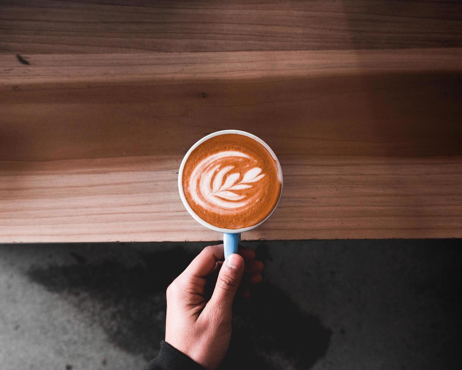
Edge to edge, the coffee cup located at (223, 176) spans 3.8 in.
The picture puts the coffee cup located at (223, 176) at a depth of 13.4 in.
